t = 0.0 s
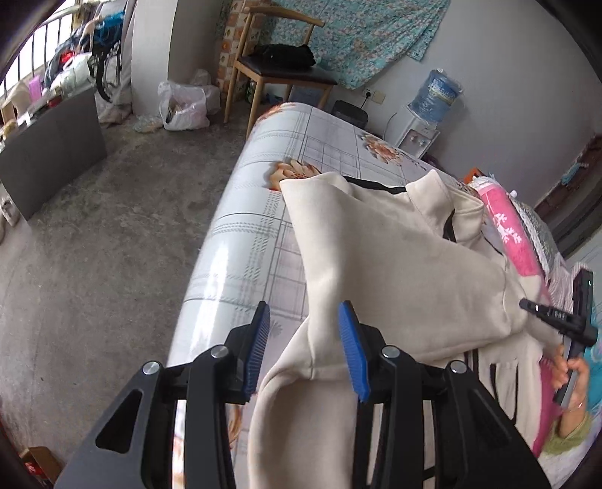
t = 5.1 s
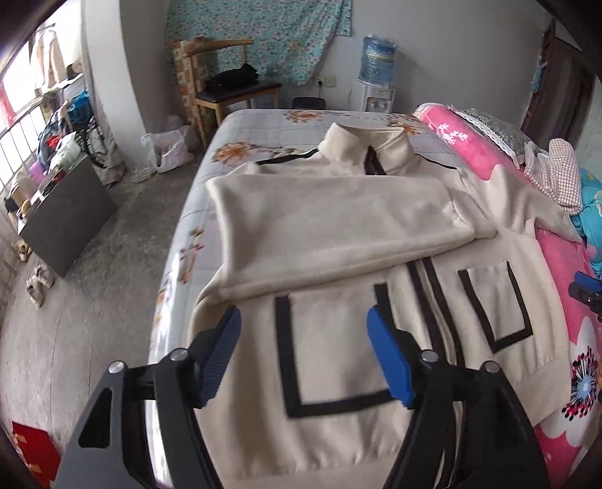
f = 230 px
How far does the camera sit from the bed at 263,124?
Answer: Around 49.9 centimeters.
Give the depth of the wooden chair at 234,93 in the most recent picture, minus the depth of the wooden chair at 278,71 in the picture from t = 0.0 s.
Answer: 18.2 centimeters.
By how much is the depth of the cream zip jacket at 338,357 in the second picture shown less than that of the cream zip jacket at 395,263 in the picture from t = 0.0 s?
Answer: 4.7 centimeters.
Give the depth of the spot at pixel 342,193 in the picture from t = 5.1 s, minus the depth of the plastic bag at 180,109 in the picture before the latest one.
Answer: -59.5 centimeters.
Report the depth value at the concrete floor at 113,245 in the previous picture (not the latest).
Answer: Around 60.0 centimeters.
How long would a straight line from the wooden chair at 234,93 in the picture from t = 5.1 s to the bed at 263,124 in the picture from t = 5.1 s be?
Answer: Around 66.6 centimeters.
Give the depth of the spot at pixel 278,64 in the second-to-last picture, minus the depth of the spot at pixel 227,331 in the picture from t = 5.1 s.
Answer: 66.3 centimeters.
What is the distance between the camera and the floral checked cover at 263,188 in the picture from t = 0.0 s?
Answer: Around 25.7 centimeters.
